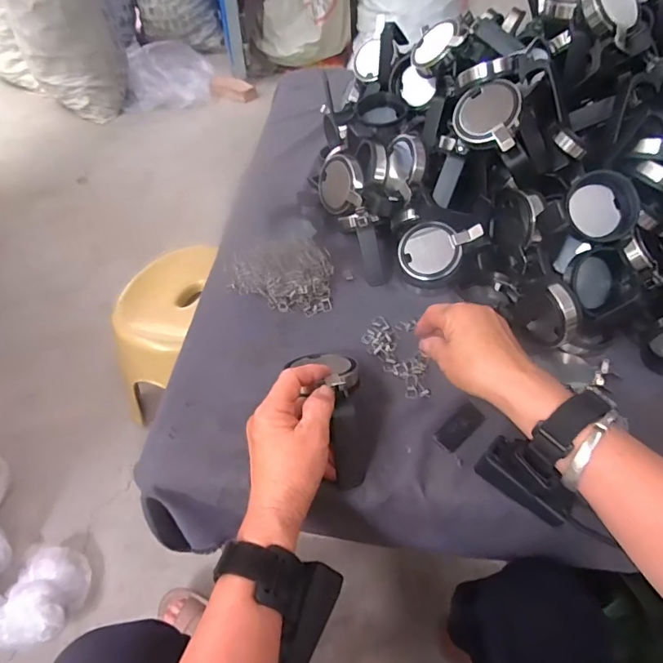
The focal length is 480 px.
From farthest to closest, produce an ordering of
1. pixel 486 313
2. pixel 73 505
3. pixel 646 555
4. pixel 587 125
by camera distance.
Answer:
pixel 73 505 > pixel 587 125 > pixel 486 313 > pixel 646 555

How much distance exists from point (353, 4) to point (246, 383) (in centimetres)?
226.9

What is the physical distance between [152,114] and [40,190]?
623 millimetres

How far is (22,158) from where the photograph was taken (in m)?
1.76

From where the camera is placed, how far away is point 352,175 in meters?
0.58

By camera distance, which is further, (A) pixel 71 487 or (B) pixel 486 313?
(A) pixel 71 487

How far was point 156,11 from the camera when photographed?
7.718 feet

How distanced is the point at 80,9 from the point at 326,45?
994mm

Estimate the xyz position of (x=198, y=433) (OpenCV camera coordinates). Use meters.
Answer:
(-0.122, 0.093, 0.436)

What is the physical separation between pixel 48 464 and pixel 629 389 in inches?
39.37

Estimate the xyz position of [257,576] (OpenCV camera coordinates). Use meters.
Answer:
(-0.047, 0.155, 0.302)

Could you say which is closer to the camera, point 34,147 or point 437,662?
point 437,662

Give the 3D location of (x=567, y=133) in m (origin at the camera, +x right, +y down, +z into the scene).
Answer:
(0.251, -0.210, 0.508)

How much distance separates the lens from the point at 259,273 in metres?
0.54

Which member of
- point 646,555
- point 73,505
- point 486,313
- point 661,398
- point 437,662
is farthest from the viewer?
point 73,505

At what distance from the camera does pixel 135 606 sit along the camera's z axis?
0.79 m

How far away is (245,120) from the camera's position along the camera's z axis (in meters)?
1.93

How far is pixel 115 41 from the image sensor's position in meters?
1.96

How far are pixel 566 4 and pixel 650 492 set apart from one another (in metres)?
0.50

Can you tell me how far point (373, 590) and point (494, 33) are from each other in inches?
31.85

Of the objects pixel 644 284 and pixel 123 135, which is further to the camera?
pixel 123 135

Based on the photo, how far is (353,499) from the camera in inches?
15.71

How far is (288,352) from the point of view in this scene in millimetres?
506
